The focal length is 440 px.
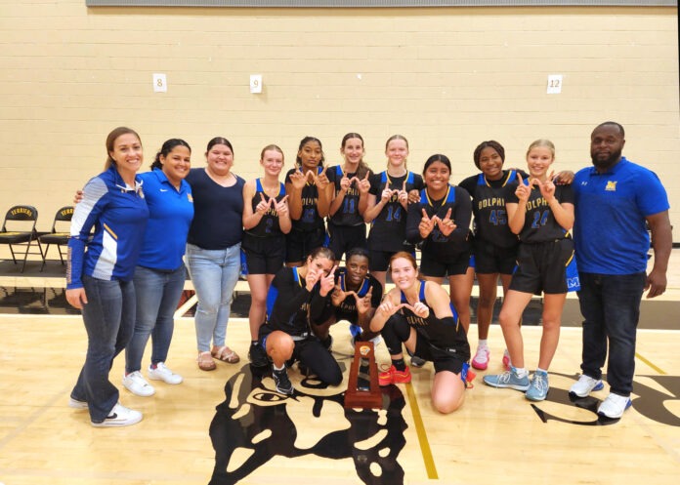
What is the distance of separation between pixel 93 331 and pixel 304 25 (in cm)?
636

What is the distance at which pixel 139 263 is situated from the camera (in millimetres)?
2660

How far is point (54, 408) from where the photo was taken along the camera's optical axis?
2.75 meters

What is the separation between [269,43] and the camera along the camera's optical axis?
725 centimetres

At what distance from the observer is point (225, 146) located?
311 cm

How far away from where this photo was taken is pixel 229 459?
227 centimetres

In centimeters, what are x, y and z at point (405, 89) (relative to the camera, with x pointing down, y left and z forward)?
(-254, -109, 730)

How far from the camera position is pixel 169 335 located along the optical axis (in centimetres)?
310

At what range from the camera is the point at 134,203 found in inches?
93.4

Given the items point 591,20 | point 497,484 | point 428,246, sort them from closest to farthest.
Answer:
point 497,484 → point 428,246 → point 591,20

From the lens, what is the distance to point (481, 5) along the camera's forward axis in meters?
7.02

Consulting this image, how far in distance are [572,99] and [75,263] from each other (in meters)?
7.56

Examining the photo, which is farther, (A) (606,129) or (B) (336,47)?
(B) (336,47)

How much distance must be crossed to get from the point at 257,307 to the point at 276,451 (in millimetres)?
1228

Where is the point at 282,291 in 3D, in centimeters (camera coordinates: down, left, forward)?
(34, 40, 308)

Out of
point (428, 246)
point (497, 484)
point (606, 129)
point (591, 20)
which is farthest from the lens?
point (591, 20)

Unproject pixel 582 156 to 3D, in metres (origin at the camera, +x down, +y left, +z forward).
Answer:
(-1.44, -4.07, 7.38)

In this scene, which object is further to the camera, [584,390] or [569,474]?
[584,390]

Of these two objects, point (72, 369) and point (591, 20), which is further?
point (591, 20)

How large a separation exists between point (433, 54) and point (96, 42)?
5599mm

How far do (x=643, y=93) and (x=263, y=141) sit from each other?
248 inches

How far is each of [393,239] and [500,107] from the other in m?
4.97

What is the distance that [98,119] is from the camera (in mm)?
7559
